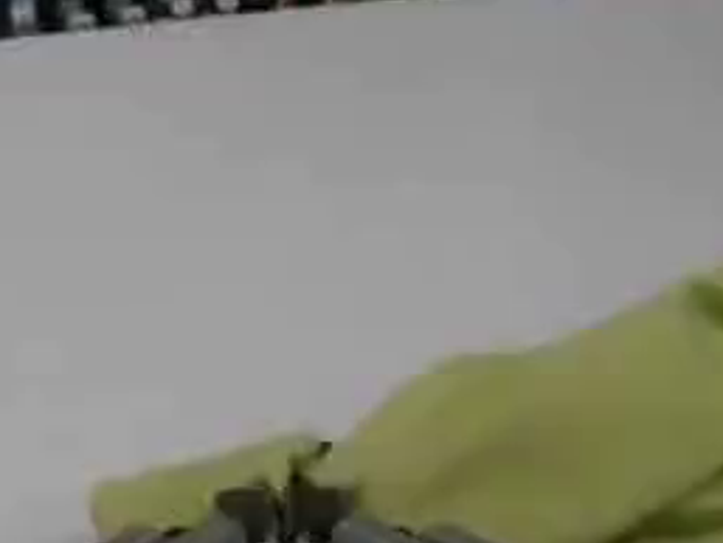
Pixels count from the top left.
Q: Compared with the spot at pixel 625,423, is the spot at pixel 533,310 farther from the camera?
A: Yes.
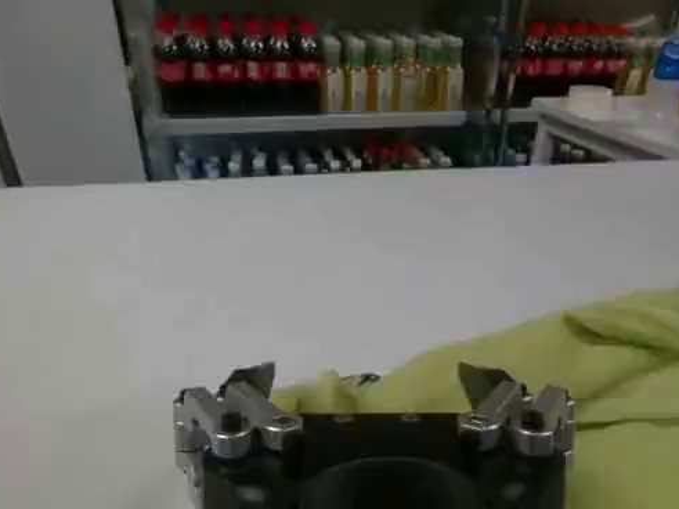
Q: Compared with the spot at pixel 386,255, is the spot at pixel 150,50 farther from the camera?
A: Yes.
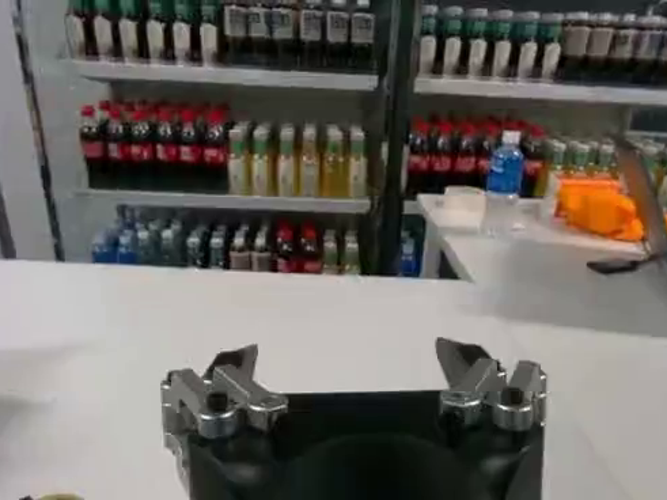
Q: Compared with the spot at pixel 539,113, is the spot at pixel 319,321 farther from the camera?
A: No.
